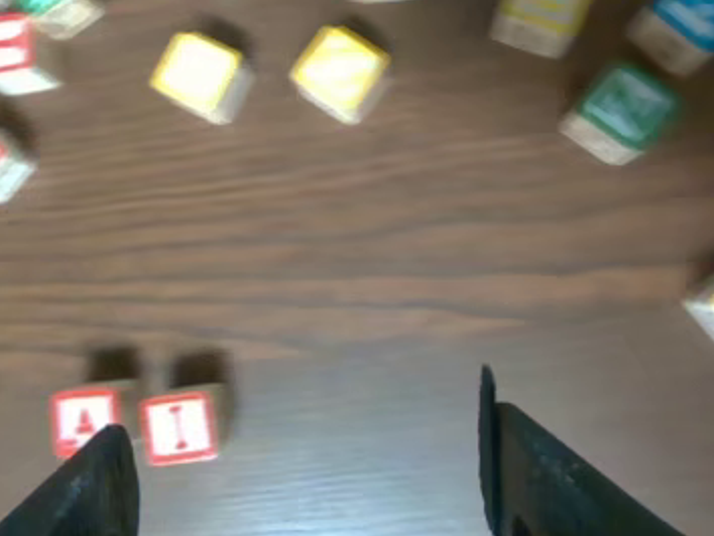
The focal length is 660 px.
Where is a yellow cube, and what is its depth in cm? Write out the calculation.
Pixel: (335, 73)
Edges: (318, 106), (365, 41)
Size in the image = √((365 − 318)² + (106 − 41)²) = 80 px
Real size ≈ 3.6 cm
Depth = focal length × real size / size in the image = 660 × 3.6 / 80 = 29.7 cm
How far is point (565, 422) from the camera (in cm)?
29.5
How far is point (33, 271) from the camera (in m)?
0.35
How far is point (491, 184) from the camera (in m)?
0.31
